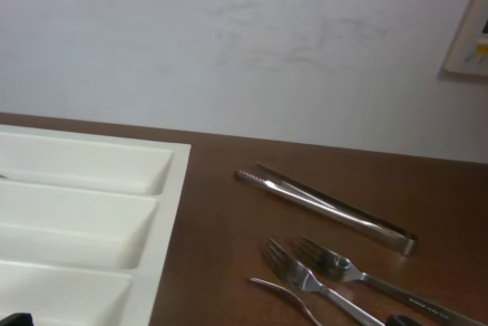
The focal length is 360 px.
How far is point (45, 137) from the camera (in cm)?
42.6
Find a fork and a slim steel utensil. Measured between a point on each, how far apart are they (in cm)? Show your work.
Fork: at (333, 266), depth ≈ 34.4 cm
Slim steel utensil: at (279, 184), depth ≈ 47.0 cm
Gap in the image plane ≈ 8.7 cm
Depth gap = 47.0 − 34.4 = 12.6 cm
Straight-line distance = √(gap in the image plane² + depth gap²) = √(8.7² + 12.6²) = 15.3 cm
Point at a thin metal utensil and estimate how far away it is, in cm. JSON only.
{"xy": [289, 296], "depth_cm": 31.6}
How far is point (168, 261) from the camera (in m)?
0.34
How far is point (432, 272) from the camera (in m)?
0.36
